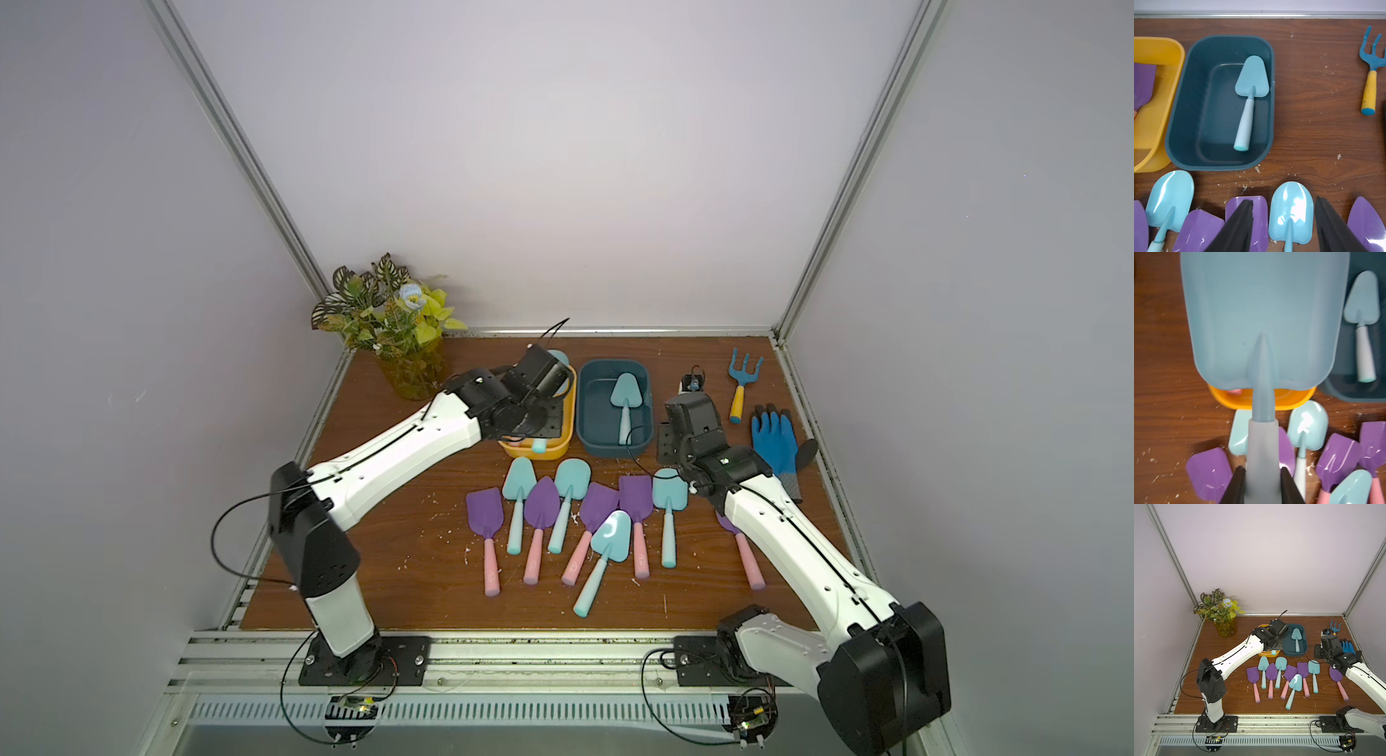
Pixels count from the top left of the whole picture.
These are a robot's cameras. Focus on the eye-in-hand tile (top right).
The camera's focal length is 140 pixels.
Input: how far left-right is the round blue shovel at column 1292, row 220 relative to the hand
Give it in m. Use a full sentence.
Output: Relative to the jaws, the side-to-side position of the round blue shovel at column 1292, row 220 is 0.017 m right.
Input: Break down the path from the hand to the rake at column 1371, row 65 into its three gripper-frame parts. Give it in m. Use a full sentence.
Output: Seen from the gripper's frame, the fingertips reach the rake at column 1371, row 65 by moving 0.224 m right, 0.057 m up and 0.319 m forward.
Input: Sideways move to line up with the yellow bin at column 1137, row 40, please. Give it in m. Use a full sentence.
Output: With respect to the gripper tips, the lateral displacement of the yellow bin at column 1137, row 40 is 0.288 m left.
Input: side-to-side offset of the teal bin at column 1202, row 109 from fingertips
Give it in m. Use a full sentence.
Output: Measured left/right from the fingertips, the teal bin at column 1202, row 109 sits 0.168 m left.
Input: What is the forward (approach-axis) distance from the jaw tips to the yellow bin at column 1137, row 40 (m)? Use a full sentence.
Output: The along-axis distance from the fingertips to the yellow bin at column 1137, row 40 works out to 0.258 m.
